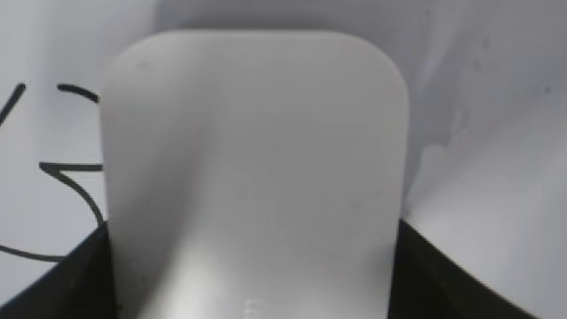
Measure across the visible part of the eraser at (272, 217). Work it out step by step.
Real size ≈ 6.3 cm
Endpoints: (107, 217), (397, 217)
Size in pixels = 397 − 107 = 290 px
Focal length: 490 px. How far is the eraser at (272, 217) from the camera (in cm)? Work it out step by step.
Depth = focal length × real size / size in pixels = 490 × 6.3 / 290 = 10.6 cm
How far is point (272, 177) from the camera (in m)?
0.104
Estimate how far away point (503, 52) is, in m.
0.129
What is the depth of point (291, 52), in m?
0.097
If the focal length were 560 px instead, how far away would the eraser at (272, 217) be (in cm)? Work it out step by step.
Depth = focal length × real size / size in pixels = 560 × 6.3 / 290 = 12.2 cm
